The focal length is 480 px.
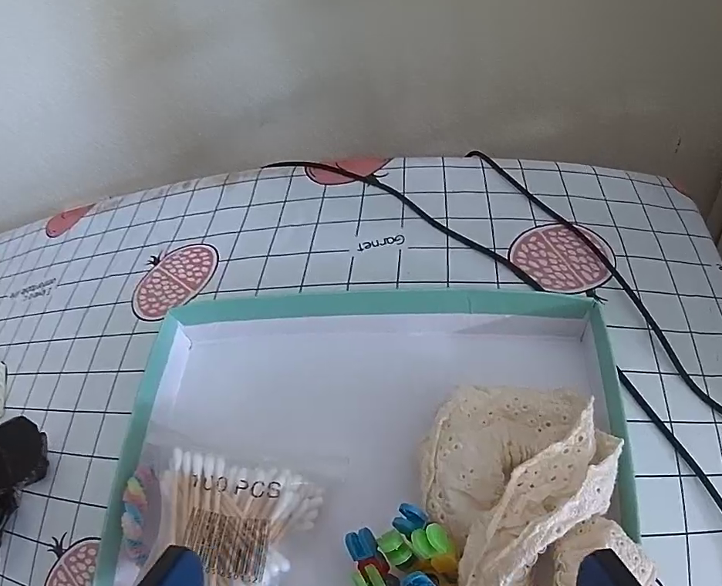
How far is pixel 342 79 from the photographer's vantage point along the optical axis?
15.65 inches

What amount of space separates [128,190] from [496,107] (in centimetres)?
40.5

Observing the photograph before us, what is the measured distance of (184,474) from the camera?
17.4 centimetres

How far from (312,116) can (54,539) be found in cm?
39.7

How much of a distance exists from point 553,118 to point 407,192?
17.3 cm

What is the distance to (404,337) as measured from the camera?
245mm

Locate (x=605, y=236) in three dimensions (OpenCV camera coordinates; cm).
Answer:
(15.8, -4.5, 28.5)

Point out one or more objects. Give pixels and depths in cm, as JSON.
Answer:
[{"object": "tray", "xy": [378, 303], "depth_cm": 23.9}]

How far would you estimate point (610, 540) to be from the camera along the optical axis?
131mm

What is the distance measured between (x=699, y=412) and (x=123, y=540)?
29.7 centimetres

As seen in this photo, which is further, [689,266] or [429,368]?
[689,266]

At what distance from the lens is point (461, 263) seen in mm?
282

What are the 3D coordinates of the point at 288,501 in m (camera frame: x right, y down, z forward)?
(-0.029, 0.080, 0.171)

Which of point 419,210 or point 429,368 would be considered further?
point 419,210

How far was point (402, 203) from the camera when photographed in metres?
0.329

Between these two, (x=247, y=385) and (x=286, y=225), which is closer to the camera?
(x=247, y=385)

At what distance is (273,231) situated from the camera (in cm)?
33.1

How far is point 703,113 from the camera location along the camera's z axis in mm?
332
